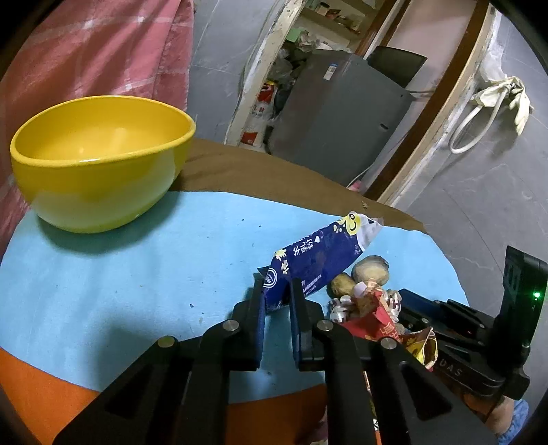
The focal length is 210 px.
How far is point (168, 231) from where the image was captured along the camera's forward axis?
130mm

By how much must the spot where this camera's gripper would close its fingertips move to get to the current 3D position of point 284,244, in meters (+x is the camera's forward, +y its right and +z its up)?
(0.034, 0.008, 0.024)

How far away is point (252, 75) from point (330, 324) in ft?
1.918

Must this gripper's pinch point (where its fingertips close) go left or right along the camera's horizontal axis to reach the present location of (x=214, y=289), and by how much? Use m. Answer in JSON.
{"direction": "left", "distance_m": 0.036}

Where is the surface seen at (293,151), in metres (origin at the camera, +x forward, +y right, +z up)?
(1.081, 0.097, 0.432)

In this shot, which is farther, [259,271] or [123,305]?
[259,271]

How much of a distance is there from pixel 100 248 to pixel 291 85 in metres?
1.504

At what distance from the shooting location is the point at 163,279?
108mm

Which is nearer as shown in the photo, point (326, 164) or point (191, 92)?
point (191, 92)

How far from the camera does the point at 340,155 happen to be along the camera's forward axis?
1071mm

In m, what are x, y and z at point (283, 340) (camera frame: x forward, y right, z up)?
(0.114, 0.005, -0.066)

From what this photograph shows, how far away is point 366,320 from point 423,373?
6.0 cm

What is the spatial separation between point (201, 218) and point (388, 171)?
949mm

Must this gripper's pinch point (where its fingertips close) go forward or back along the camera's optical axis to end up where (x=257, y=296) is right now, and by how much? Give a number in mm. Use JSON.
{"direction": "back", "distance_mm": 32}

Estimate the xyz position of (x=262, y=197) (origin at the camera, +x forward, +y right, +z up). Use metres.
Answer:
(0.185, -0.011, 0.030)

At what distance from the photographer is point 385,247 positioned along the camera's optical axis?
0.220 m

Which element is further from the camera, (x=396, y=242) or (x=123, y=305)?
(x=396, y=242)

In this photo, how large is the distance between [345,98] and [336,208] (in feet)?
2.933

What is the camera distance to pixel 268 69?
448 millimetres

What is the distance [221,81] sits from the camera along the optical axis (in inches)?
17.20

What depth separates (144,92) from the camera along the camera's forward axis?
21.5cm

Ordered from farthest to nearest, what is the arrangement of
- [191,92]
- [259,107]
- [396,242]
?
[259,107]
[191,92]
[396,242]

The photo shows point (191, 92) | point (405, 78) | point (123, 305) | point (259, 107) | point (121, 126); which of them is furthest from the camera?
point (259, 107)

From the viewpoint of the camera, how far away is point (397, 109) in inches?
34.15

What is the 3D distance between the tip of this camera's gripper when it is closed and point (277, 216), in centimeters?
6.7

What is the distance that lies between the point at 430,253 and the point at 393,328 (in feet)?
0.686

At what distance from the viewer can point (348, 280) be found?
0.528 feet
